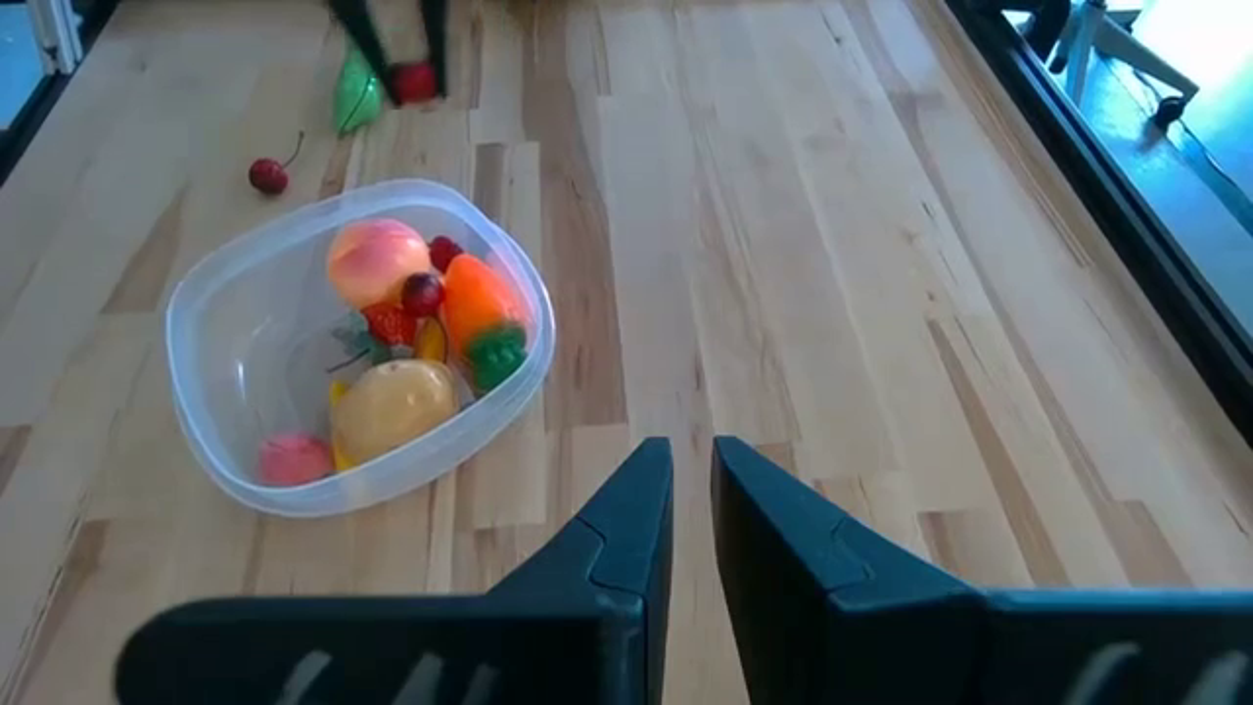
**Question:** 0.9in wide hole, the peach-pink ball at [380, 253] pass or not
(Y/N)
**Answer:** N

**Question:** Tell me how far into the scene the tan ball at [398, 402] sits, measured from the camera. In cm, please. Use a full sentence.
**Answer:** The tan ball at [398, 402] sits 28.6cm from the camera.

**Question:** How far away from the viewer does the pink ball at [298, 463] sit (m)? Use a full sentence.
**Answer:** Along the camera's viewing axis, the pink ball at [298, 463] is 0.288m out.

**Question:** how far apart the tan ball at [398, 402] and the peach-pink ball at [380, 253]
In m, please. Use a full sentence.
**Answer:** A straight line from the tan ball at [398, 402] to the peach-pink ball at [380, 253] would be 0.093m long.

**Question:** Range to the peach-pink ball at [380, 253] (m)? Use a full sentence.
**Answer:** The distance between the lens and the peach-pink ball at [380, 253] is 0.334m.

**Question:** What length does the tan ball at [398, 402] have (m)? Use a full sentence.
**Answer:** In real life, the tan ball at [398, 402] is about 0.058m long.

